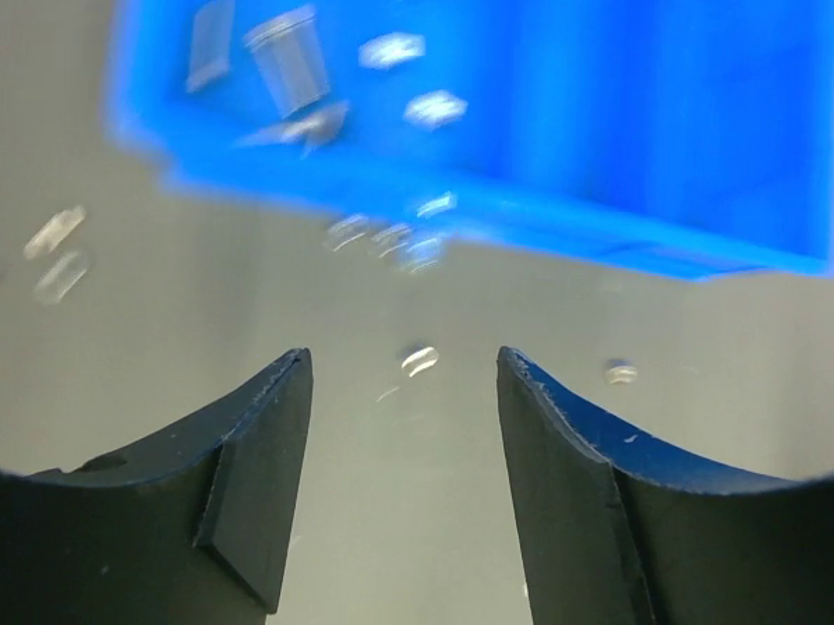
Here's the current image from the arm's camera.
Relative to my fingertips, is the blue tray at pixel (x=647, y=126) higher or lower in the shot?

The blue tray at pixel (x=647, y=126) is higher in the shot.

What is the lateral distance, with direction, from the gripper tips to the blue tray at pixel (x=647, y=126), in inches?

6.2 in to the right or so.

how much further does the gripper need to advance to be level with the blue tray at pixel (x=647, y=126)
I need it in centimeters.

Still 22.4 cm.

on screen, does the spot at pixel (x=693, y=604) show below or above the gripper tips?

In the image, the spot at pixel (x=693, y=604) is below the gripper tips.

